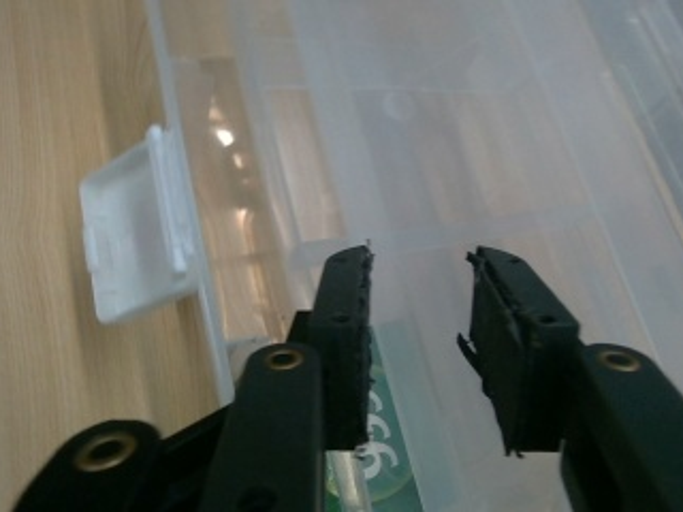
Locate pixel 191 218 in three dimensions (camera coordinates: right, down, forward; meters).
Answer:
(-0.057, -0.014, 0.183)

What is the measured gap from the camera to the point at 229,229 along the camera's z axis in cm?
29.2

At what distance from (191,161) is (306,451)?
0.902 feet

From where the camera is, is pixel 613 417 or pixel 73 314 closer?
pixel 613 417

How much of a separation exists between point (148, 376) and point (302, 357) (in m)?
0.206

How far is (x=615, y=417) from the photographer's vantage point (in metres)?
0.056

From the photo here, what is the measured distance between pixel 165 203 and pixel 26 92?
0.168 m

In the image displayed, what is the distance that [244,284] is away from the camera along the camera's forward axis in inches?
11.10

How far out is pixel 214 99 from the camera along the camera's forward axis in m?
0.323

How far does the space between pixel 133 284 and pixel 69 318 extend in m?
0.069

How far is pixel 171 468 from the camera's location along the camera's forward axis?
2.56 inches

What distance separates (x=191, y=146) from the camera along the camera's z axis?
0.305m

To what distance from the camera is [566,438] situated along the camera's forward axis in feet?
0.241

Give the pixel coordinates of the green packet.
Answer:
(385, 453)

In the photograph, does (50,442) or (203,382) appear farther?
(203,382)

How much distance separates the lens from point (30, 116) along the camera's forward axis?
27.8cm

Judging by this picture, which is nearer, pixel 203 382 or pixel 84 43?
pixel 203 382

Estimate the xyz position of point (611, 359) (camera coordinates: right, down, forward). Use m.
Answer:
(0.042, 0.016, 0.069)
